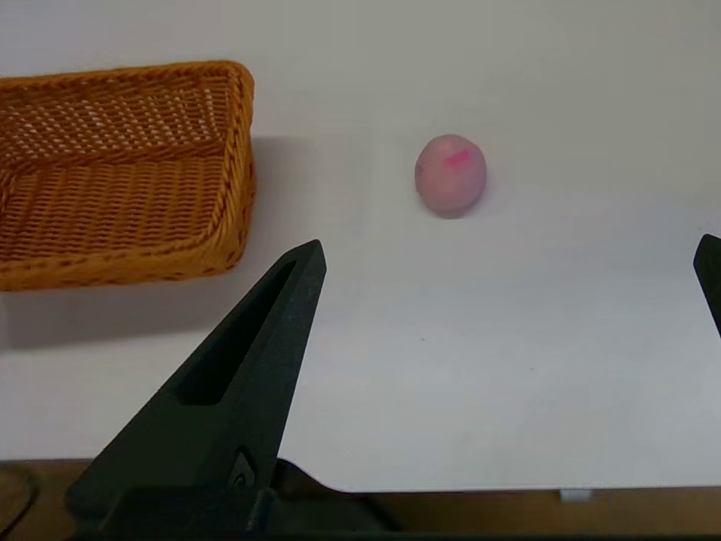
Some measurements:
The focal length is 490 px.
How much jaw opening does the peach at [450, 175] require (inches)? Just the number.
2.9

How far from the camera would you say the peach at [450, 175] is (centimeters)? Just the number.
43.8

